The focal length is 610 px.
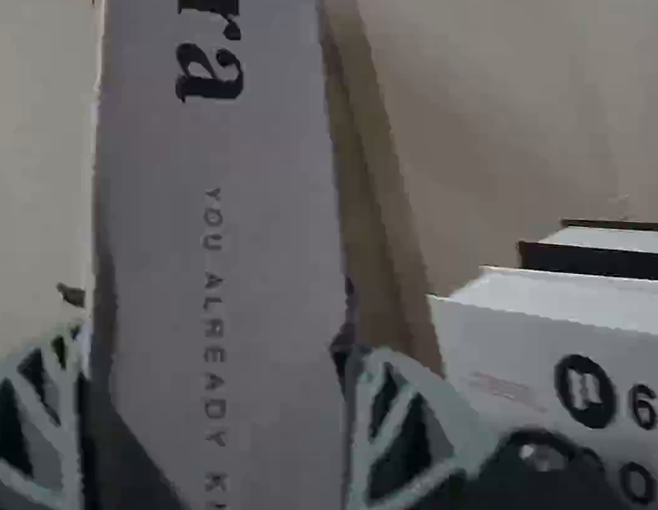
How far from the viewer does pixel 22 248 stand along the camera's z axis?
1390 millimetres

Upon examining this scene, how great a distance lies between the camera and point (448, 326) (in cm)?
33.4

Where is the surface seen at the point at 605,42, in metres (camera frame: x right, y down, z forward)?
(1.214, -0.888, 2.614)

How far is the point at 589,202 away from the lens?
2323 mm

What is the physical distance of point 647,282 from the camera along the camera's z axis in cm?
28.8

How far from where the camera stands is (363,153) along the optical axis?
2.04 metres

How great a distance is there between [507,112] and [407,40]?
454 millimetres

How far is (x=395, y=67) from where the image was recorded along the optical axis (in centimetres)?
186.6

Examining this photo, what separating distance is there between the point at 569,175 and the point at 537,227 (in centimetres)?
24.8

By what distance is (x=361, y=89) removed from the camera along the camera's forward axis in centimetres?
192.3

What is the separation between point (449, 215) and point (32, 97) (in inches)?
51.54

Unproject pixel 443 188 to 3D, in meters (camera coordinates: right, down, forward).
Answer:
(0.370, -0.202, 1.989)

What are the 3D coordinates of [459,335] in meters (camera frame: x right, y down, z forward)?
(0.068, 0.042, 0.330)

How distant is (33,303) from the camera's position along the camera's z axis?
4.650 ft

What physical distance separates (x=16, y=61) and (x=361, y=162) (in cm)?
114.3

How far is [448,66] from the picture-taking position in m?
1.96
